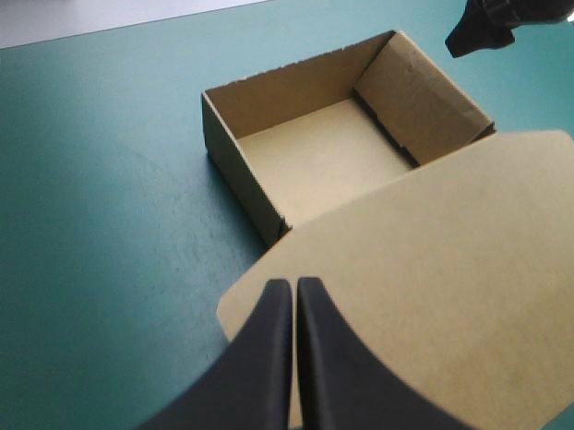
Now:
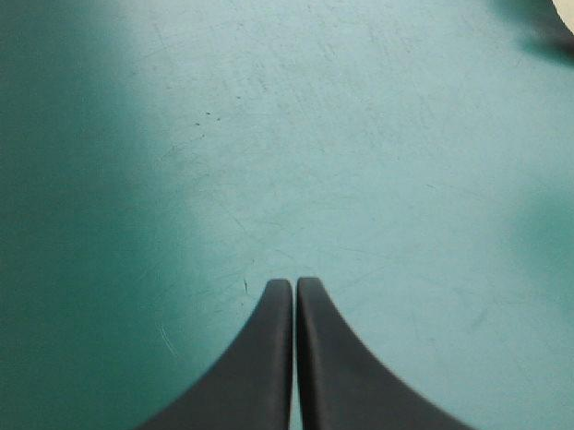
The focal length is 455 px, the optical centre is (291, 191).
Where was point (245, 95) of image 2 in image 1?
[182, 268]
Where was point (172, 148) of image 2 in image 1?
[126, 324]
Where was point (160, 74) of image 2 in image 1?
[113, 253]
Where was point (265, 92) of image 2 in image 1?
[197, 264]
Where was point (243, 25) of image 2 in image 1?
[178, 197]
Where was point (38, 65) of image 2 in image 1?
[13, 253]
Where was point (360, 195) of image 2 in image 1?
hidden
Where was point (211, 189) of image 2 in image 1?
[158, 360]
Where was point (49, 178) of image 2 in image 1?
[33, 362]
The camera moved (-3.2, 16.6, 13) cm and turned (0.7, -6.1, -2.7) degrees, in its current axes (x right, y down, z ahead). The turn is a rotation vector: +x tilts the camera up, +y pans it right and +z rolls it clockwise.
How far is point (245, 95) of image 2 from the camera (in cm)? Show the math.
Match in image 1: (182, 268)
Lens distortion: small
Without the rotation = (182, 268) rotated by (-0.7, 6.1, 2.7) degrees = (228, 268)
Shift in y = 268 - 95 = 173 px
Pixels from centre = 268 - 191 = 77 px
Depth = (focal length × move down - pixels from centre × move ahead) / shift = (455 × 16.6 - 77 × 13) / 173 = (7553 - 1001) / 173 = 6552 / 173 = 37.9 cm
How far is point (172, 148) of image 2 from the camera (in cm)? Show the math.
Match in image 1: (126, 324)
Lens distortion: small
Without the rotation = (126, 324) rotated by (-0.7, 6.1, 2.7) degrees = (173, 319)
Shift in y = 319 - 148 = 171 px
Pixels from centre = 319 - 191 = 128 px
Depth = (focal length × move down - pixels from centre × move ahead) / shift = (455 × 16.6 - 128 × 13) / 171 = (7553 - 1664) / 171 = 5889 / 171 = 34.4 cm
